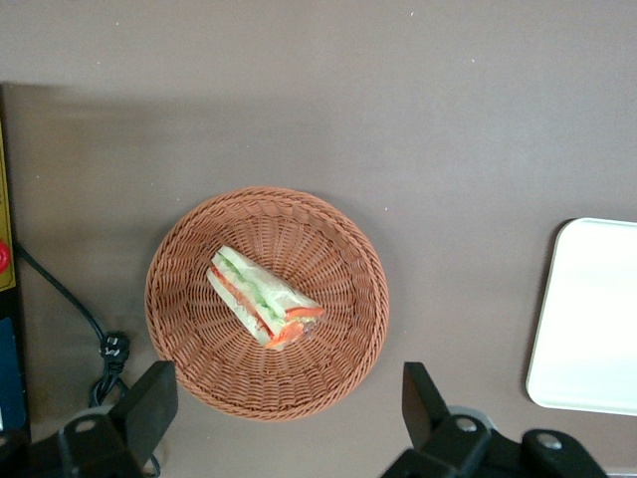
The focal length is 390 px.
Could the gripper sweep through the whole left half of the photo and hit the part of the round reddish-brown wicker basket at (190, 369)?
A) yes B) no
A

Panning which way, left or right, would be a mistake if you want the round reddish-brown wicker basket at (190, 369) centred in the shot?
A) left B) right
B

